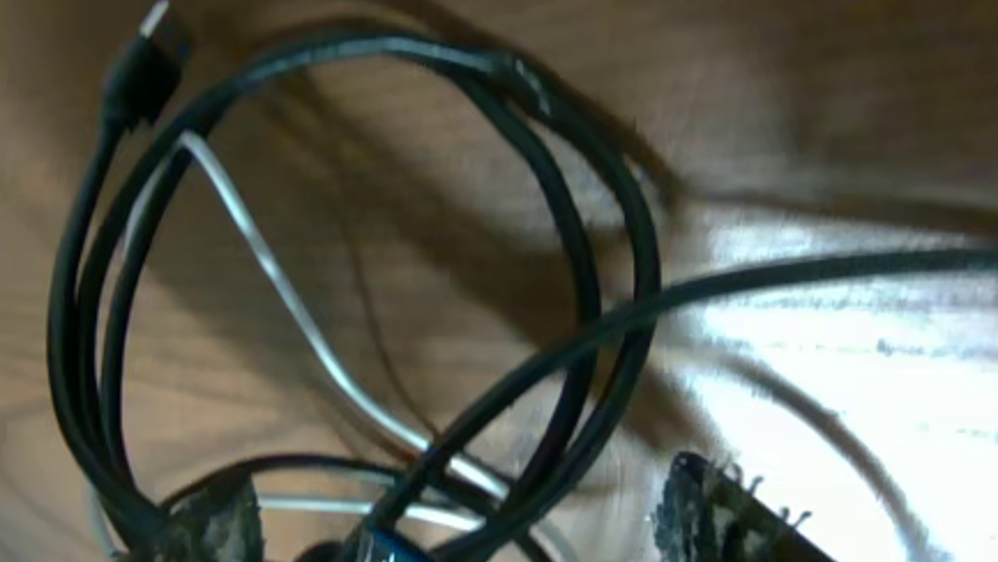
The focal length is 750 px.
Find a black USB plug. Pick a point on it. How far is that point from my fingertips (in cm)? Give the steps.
Where the fingertips would meet: pixel (441, 543), depth ≈ 9.5 cm
Black USB plug: pixel (144, 77), depth ≈ 18.5 cm
Forward = object depth − fingertip depth = 18.5 − 9.5 = 9.0 cm
Right of the fingertips ≈ -7.4 cm
Down from the fingertips ≈ -8.2 cm
Total distance = √(forward² + right² + down²) = √(9.0² + (-7.4)² + (-8.2)²) = 14.2 cm
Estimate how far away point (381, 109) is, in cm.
16.3
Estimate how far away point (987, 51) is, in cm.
10.5
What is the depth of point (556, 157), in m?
0.145
